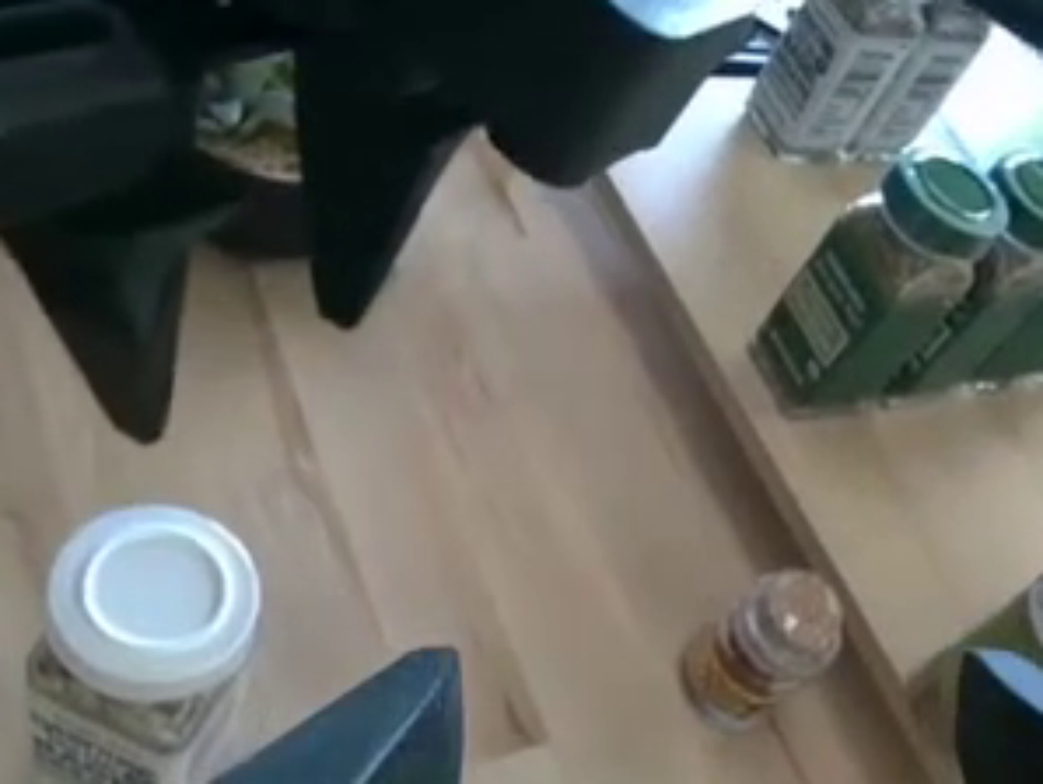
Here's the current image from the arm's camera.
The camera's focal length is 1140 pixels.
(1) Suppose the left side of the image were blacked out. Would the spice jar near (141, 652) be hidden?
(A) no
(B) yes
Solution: B
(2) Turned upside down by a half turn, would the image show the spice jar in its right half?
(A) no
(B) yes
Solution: B
